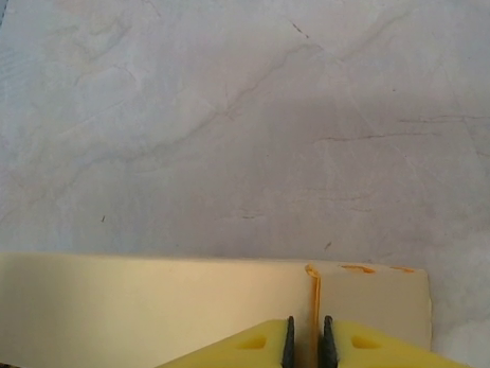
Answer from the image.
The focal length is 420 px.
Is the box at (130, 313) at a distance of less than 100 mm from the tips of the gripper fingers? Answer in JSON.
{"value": true}

